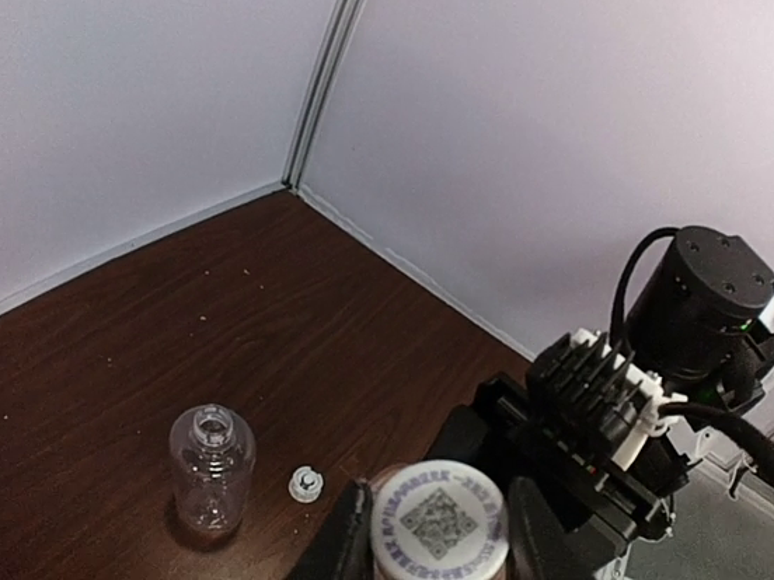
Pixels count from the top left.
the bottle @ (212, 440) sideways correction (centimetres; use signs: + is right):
-15.6
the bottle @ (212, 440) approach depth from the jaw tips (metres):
0.144
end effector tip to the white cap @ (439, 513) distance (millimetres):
14
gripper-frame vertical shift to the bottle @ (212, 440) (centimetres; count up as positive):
-14.7
